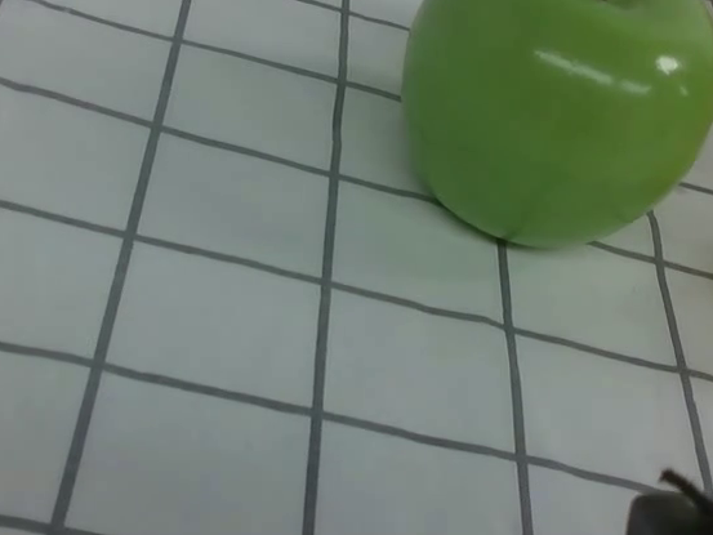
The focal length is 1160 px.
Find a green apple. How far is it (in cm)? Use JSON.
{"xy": [561, 57], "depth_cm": 26.3}
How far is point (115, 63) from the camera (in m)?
0.309
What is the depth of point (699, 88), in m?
0.275
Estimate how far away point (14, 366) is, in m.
0.235
